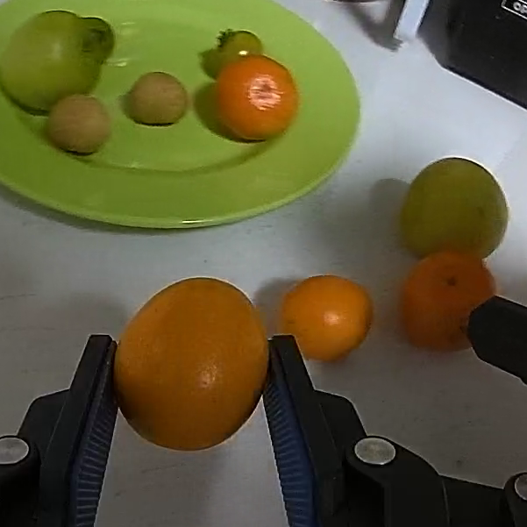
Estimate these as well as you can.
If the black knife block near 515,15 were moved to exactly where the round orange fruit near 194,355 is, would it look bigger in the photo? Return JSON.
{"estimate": "yes"}
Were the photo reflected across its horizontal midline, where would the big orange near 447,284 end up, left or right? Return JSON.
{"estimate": "right"}
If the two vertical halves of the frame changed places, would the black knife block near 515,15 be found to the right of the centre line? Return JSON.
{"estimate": "no"}
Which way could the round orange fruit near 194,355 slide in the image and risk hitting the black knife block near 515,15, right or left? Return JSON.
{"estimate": "right"}
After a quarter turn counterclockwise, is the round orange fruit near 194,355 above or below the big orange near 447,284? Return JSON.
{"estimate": "below"}
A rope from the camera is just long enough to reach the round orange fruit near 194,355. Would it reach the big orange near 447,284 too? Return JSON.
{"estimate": "no"}
